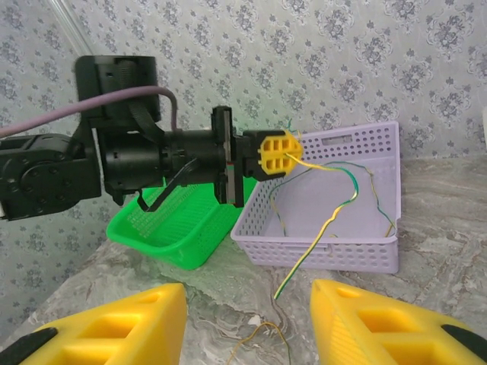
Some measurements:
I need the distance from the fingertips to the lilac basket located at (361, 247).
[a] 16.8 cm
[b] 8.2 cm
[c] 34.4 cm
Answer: [c] 34.4 cm
